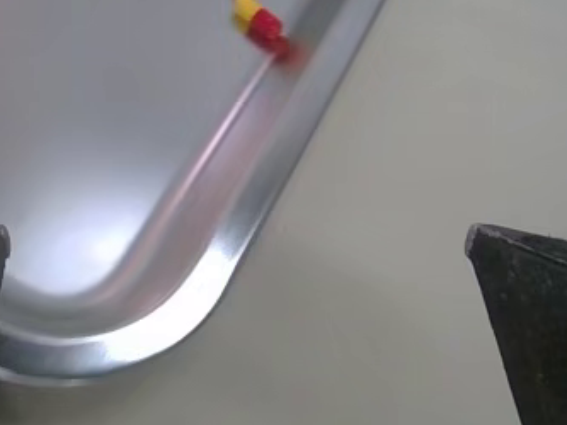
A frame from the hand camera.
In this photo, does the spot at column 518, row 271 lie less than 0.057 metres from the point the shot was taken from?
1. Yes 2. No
2. No

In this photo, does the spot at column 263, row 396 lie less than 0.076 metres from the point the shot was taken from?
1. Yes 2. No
2. No

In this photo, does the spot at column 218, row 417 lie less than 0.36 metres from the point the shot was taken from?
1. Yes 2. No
1. Yes

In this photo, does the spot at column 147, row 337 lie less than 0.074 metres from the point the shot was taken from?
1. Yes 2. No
2. No

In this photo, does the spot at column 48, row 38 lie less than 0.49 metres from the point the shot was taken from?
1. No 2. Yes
2. Yes

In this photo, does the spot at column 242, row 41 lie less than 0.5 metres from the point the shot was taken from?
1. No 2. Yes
2. Yes

